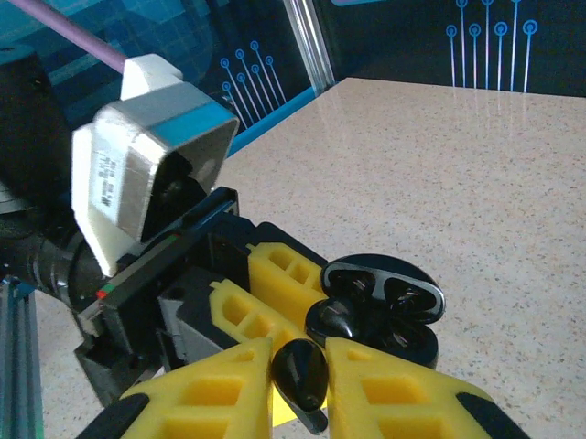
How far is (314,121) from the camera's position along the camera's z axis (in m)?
0.665

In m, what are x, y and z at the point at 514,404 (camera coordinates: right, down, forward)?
(0.146, 0.121, 0.236)

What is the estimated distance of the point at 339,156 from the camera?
1.773 feet

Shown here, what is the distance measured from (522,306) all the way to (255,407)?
0.292 meters

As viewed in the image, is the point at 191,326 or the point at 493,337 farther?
the point at 493,337

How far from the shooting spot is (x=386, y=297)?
0.444 feet

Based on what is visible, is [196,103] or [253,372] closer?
[253,372]

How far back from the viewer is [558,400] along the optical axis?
0.753 feet

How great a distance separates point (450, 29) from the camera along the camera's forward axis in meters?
0.530

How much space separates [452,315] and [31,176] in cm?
30.2

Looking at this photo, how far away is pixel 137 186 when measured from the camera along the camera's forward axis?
99mm

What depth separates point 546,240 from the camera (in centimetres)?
31.7

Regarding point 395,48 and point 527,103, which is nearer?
point 527,103

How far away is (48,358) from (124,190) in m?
0.448

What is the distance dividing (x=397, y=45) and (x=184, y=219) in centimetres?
59.6

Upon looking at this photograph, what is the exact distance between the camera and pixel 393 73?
0.669m

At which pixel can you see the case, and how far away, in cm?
[394, 320], 13.1 cm

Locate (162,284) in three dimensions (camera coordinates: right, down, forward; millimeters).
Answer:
(-50, 24, 137)
